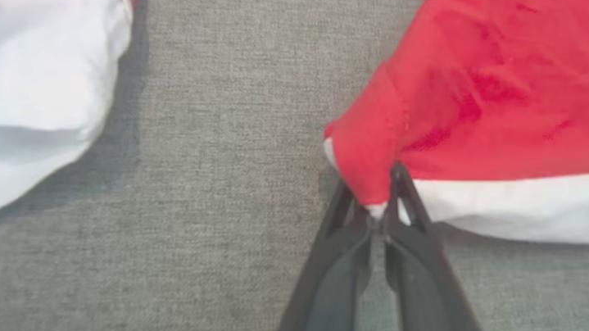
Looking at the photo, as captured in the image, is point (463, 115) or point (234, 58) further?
point (234, 58)

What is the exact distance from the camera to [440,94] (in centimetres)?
11.3

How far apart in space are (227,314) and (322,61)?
92 millimetres

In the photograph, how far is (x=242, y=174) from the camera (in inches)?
5.41

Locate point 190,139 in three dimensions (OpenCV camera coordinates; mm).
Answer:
(-33, -9, 141)

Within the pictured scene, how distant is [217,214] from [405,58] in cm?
7.4

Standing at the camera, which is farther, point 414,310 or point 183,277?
point 183,277

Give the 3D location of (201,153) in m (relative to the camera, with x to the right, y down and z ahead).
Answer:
(-0.029, -0.004, 0.139)

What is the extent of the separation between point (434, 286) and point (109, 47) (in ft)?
0.358

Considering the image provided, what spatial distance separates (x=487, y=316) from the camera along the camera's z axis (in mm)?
125

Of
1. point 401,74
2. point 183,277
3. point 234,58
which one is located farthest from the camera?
point 234,58

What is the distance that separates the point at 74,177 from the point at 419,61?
108 mm

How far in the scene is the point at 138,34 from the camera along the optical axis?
15.5cm

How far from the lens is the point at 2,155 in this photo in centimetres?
12.1

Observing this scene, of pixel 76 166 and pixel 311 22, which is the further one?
pixel 311 22

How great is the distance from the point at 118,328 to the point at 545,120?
14.9cm

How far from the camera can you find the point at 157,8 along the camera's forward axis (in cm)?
15.9

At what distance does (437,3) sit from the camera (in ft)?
0.381

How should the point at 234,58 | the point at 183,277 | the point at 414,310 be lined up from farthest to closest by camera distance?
the point at 234,58 → the point at 183,277 → the point at 414,310

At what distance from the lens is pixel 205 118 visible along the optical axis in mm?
144

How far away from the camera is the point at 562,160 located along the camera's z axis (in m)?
0.119

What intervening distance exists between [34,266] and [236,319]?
0.187 feet

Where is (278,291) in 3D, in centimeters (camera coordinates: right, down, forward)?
(-0.4, 3.8, 12.7)
